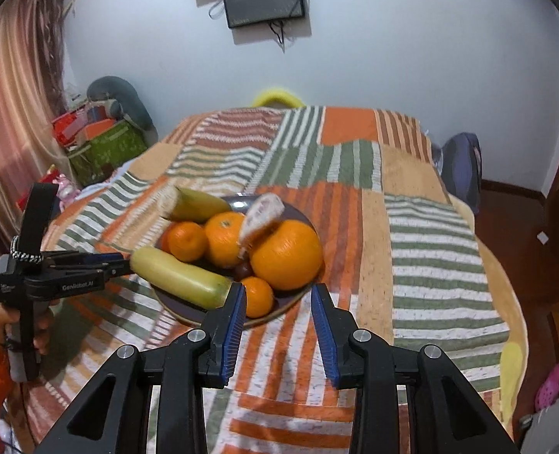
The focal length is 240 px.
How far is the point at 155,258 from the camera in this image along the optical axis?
0.680ft

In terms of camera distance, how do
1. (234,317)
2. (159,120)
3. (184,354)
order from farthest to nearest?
(159,120) > (234,317) > (184,354)

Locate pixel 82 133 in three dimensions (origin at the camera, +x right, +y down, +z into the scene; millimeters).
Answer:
(-1210, -587, 1009)

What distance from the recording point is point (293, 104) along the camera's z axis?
1173 millimetres

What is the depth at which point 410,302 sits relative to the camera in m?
0.193

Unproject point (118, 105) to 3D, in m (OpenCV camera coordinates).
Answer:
(-1.055, -0.809, 1.155)

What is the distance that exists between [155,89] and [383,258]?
1.643 metres

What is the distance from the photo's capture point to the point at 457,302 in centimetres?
17.9

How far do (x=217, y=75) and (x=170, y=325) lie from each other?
1369 millimetres

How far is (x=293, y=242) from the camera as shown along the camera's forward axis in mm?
199

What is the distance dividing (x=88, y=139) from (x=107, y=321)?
142.0 centimetres

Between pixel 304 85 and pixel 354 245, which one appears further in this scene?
pixel 304 85

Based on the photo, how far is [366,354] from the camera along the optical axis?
67 mm

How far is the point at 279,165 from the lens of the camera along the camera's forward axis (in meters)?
0.413

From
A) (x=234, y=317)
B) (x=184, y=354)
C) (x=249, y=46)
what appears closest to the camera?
(x=184, y=354)

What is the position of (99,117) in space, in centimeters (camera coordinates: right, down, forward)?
(-116.2, -72.4, 110.4)

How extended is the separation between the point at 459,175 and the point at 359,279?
3.806 feet

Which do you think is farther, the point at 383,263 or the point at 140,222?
the point at 140,222

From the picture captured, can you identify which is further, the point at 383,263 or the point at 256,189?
the point at 256,189

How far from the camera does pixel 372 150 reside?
0.376 metres

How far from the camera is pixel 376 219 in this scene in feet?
0.919

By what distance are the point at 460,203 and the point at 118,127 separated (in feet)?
5.759

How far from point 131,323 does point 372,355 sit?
0.787ft
